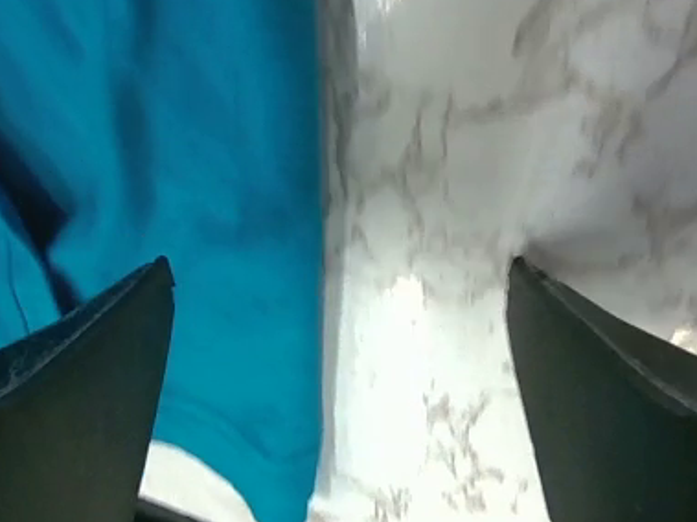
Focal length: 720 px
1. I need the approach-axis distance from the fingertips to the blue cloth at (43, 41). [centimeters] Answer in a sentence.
Along the gripper's pointing direction, the blue cloth lies ahead of the fingertips by 5.2 cm.
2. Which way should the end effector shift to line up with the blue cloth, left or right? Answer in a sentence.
For alignment with the blue cloth, the direction of travel is left.
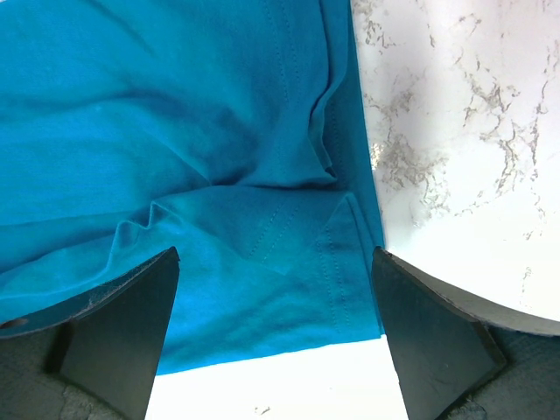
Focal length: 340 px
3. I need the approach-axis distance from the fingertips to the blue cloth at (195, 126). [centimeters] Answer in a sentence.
Along the gripper's pointing direction, the blue cloth lies ahead of the fingertips by 5.0 cm.
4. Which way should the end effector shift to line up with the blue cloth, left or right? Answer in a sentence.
For alignment with the blue cloth, the direction of travel is left.
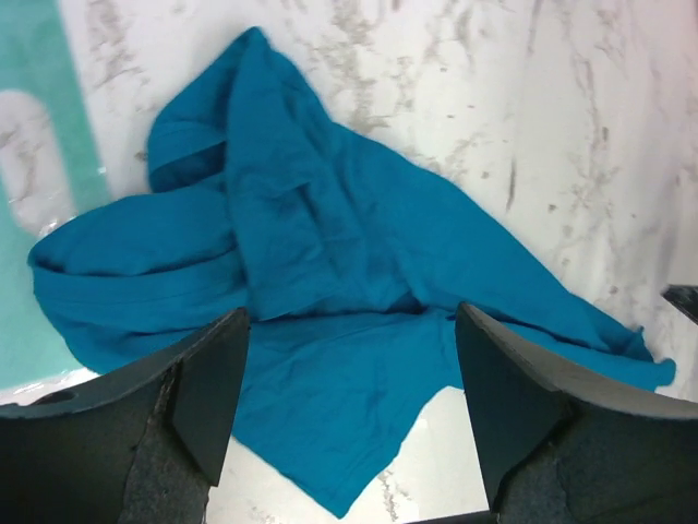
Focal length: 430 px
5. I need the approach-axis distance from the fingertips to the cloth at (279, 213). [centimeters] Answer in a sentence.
Along the gripper's pointing direction, the cloth lies ahead of the fingertips by 12.6 cm.
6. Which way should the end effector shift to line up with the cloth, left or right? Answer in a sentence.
For alignment with the cloth, the direction of travel is left.
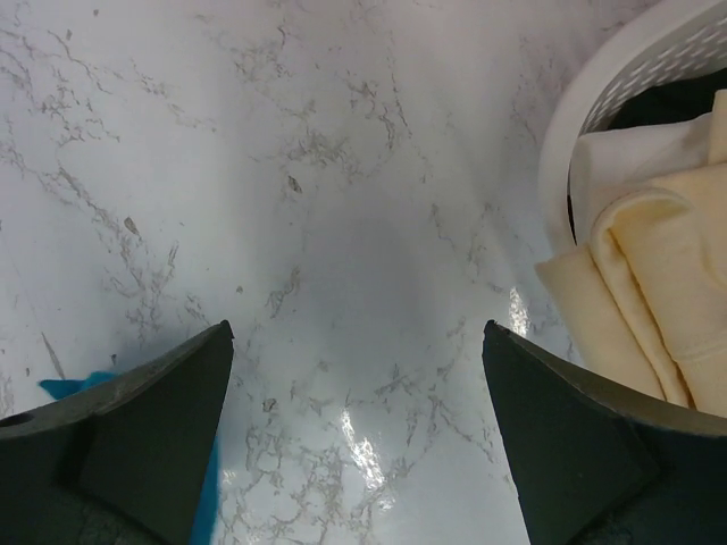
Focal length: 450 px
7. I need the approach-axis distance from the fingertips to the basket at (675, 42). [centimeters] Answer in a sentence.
Along the gripper's pointing direction, the basket lies ahead of the fingertips by 9.6 cm.
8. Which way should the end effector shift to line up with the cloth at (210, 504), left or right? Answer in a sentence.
For alignment with the cloth at (210, 504), the direction of travel is left.
